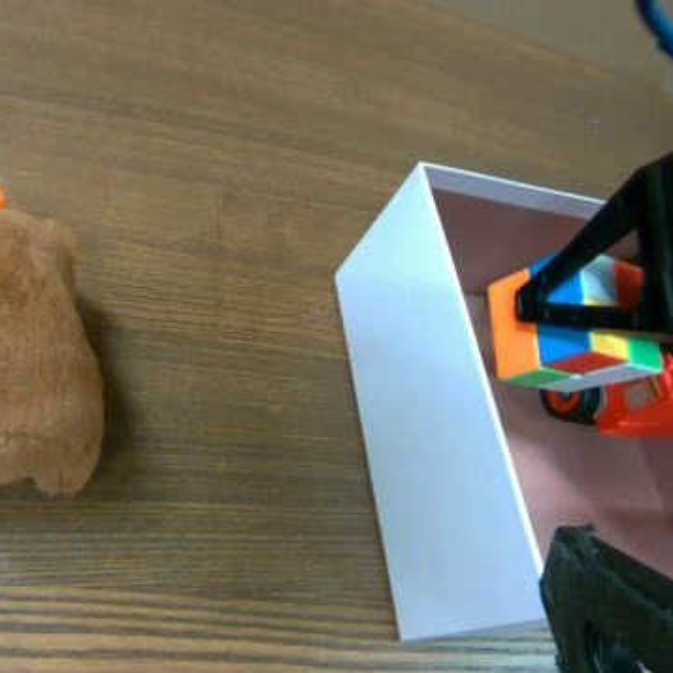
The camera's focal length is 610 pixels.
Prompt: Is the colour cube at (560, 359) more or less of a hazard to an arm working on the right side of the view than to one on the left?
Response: more

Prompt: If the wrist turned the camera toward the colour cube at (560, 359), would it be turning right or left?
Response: right

